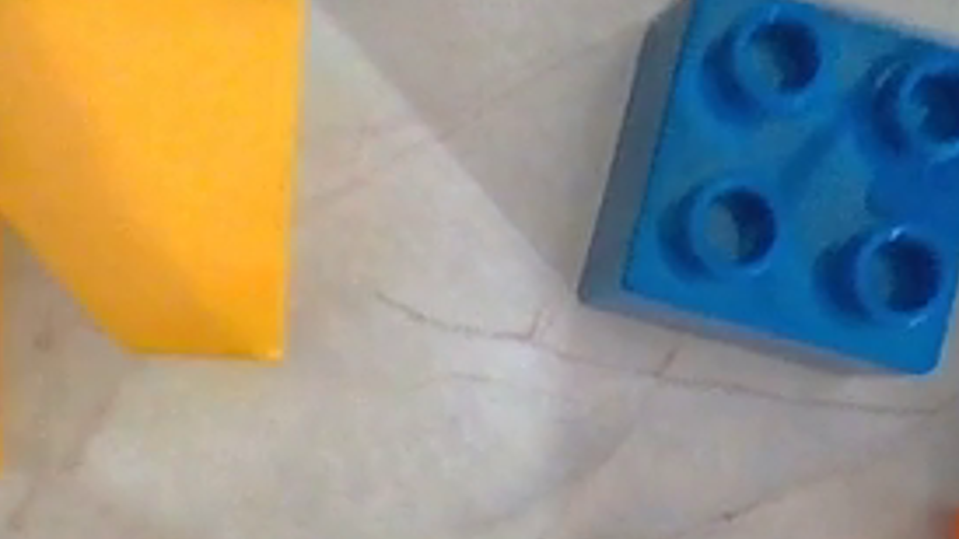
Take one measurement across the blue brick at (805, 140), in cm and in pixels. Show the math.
Real span ≈ 3.2 cm
Opposite edges: (754, 345), (837, 12)
Span in the image = √((837 - 754)² + (345 - 12)²) = 343 px
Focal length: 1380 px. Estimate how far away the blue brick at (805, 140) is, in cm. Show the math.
Depth = focal length × real span / span in the image = 1380 × 3.2 / 343 = 12.9 cm
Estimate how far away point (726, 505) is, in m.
0.147
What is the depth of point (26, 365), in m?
0.140
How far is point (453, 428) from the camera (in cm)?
14.4
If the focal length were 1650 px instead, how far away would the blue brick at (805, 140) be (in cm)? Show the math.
Depth = focal length × real span / span in the image = 1650 × 3.2 / 343 = 15.4 cm
